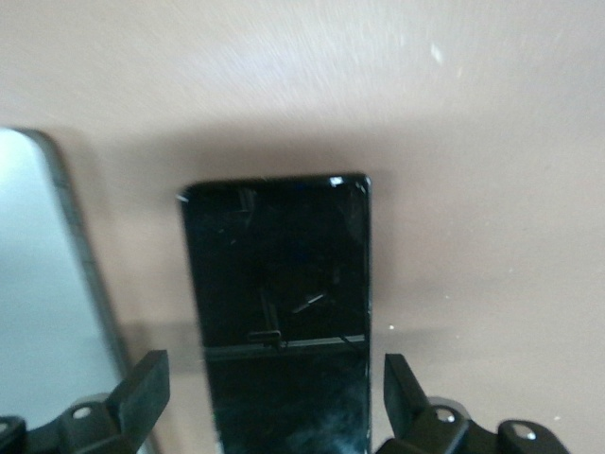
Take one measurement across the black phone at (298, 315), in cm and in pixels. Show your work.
Actual span ≈ 7.0 cm
Edge pixels: (198, 318), (370, 313)
Apparent span = √((370 − 198)² + (318 − 313)²) = 172 px
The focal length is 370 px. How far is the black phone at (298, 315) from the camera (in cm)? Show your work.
Distance = focal length × actual span / apparent span = 370 × 7.0 / 172 = 15.1 cm
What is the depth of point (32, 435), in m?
0.10
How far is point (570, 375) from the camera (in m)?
0.17
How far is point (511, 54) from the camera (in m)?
0.13
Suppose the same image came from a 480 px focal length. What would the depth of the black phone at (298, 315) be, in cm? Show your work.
Distance = focal length × actual span / apparent span = 480 × 7.0 / 172 = 19.5 cm
